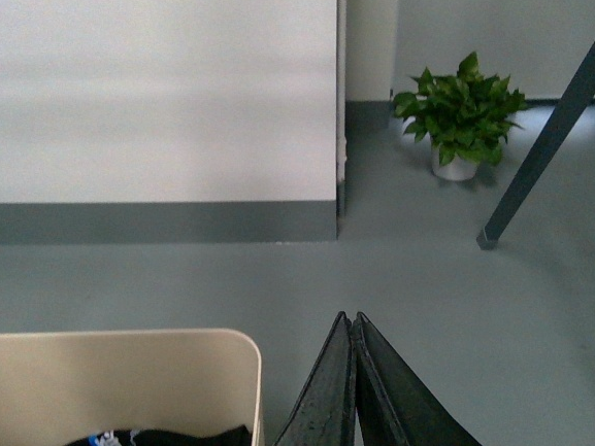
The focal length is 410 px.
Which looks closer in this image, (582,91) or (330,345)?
(330,345)

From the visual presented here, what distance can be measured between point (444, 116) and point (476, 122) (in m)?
0.094

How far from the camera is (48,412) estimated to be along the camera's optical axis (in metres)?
0.512

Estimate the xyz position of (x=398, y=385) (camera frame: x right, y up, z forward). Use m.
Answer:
(0.018, -0.029, 0.072)

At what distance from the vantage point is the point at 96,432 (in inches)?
21.22

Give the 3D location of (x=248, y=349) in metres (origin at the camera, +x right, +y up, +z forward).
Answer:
(-0.054, -0.139, 0.448)

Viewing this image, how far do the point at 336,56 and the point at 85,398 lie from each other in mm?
706

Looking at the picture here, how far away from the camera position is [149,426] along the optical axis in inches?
21.12

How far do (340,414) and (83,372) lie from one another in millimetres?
512

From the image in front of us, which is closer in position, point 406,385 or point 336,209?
point 406,385

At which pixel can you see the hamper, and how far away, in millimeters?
[111,376], 488 millimeters

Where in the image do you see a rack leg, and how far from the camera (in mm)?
[549, 134], 695 mm

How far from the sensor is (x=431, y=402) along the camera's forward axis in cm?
6.8

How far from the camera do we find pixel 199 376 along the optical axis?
492 mm

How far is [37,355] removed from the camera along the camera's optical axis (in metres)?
0.464

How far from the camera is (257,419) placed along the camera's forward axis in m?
0.364

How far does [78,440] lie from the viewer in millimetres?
537

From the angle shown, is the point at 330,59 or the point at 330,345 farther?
the point at 330,59

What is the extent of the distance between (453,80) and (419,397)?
1.352 meters
